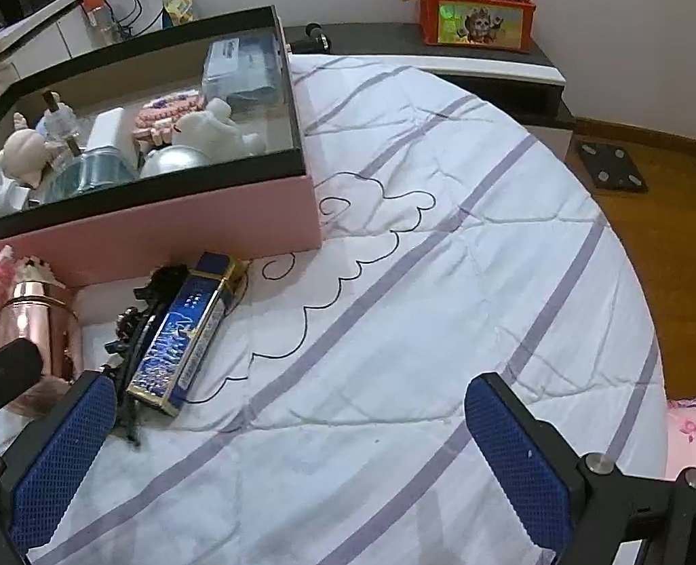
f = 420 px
(1) What is the distance between point [168, 321] and point [412, 48], measured point to point? (Unit: millimeters) Digits only.
Solution: 1121
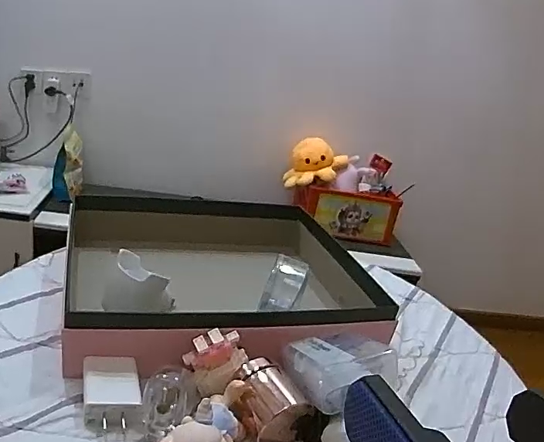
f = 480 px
(2) What is the distance between point [399, 178] and point [516, 239], measured point to point? (Unit: millimeters) Digits only.
Solution: 684
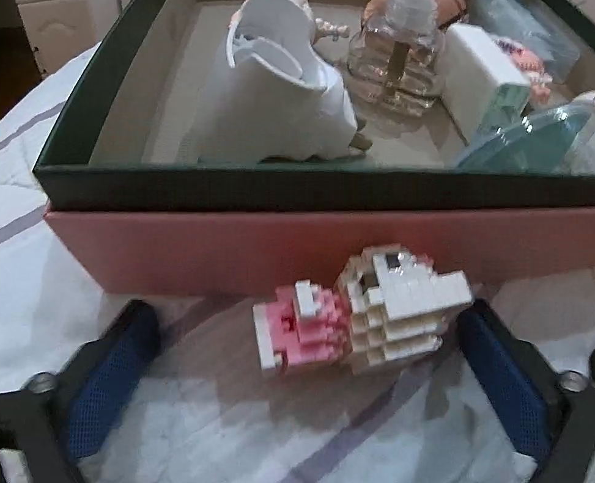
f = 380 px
(3) What is the distance between point [417, 463] and point [415, 421], measured point to point? (Unit: millimeters) Digits only.
Solution: 14
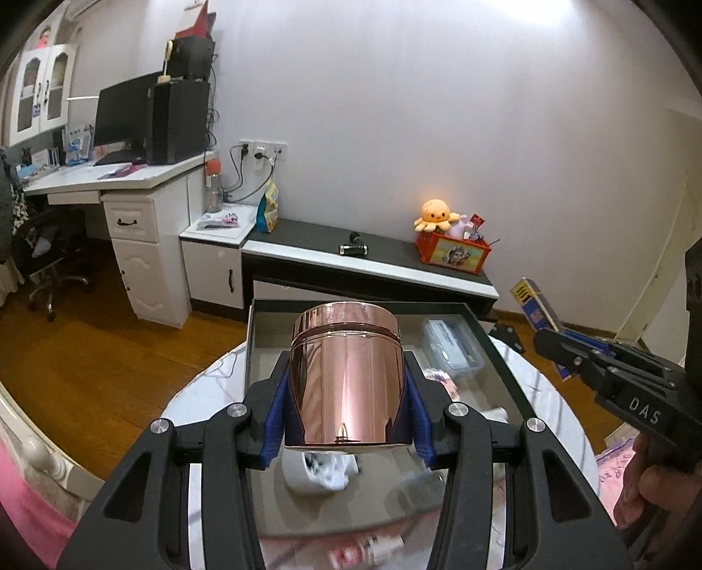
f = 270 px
(4) What is the distance between point [281, 412] and point [269, 142], measured point to point? (Unit: millimeters) Digits only.
Solution: 1328
